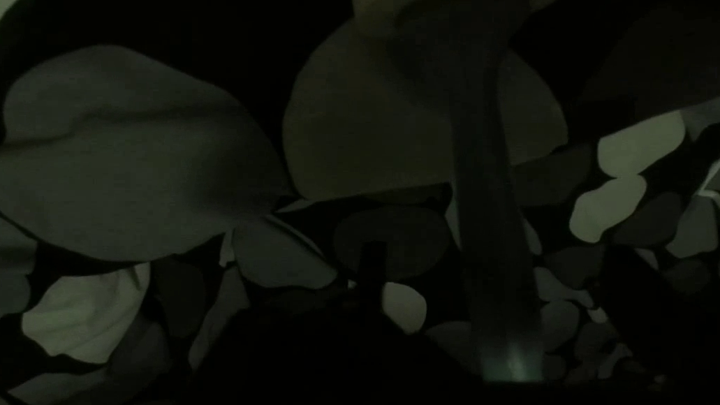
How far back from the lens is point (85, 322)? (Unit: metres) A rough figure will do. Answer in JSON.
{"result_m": 0.28}
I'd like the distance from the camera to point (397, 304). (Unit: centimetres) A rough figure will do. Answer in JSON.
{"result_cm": 41}
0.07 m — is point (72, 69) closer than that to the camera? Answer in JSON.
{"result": false}
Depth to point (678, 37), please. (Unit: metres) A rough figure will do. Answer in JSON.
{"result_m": 0.16}
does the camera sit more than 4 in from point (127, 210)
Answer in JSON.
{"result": true}
